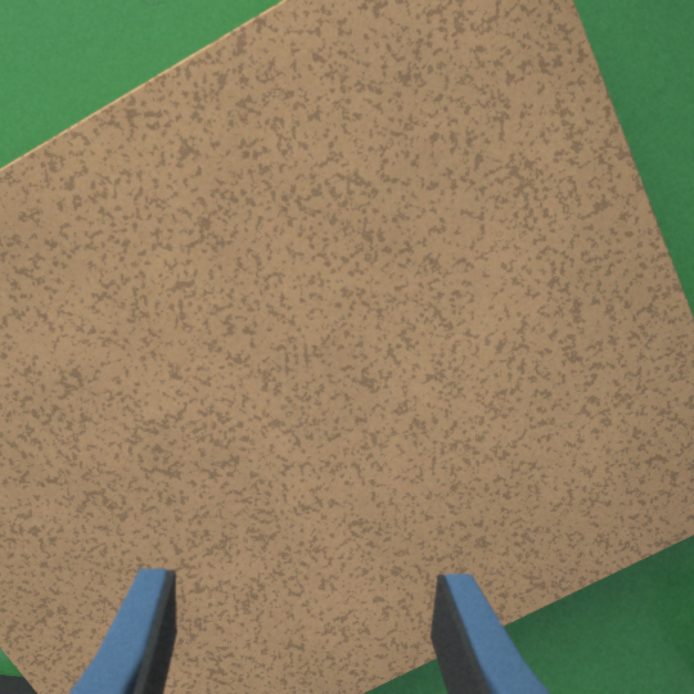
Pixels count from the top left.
lateral/vertical alignment correction for the box at column 293, row 352
[centimetres] Reply in plain English.

Adjust 0.1 cm left and 1.8 cm up.

How far does the camera sit from the box at column 293, row 352 (centimetres)? Reply in plain English.

18.7 cm, roughly.

Robot, is point column 234, row 10 under 30 cm from your finger tips?

Yes

In which direction and by how much should the end effector translate sideways to align with point column 14, row 383 (centimetres)? Reply in plain English.

8.4 cm left or so.

How far forward is point column 14, row 383, measured from the fingertips along where the gripper points (centimetres)? Reply in plain English.

About 8.7 cm.

